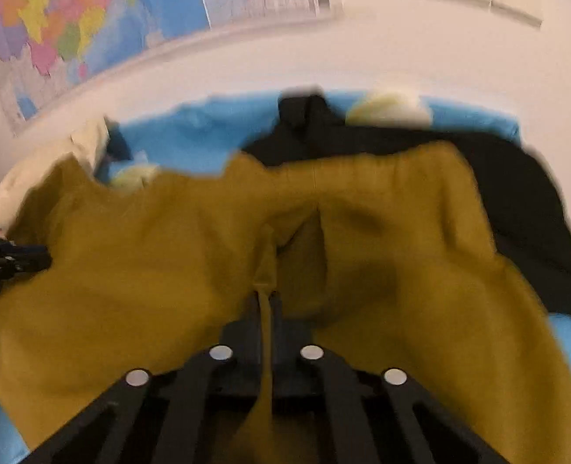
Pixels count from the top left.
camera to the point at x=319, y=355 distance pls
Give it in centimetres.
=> About 7.8 cm.
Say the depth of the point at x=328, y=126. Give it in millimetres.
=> About 243 mm.
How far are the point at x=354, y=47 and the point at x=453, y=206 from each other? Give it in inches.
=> About 9.1 in.
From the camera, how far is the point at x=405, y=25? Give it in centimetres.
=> About 21.6 cm.
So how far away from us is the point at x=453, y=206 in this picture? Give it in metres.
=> About 0.136 m.
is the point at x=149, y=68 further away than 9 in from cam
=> Yes.
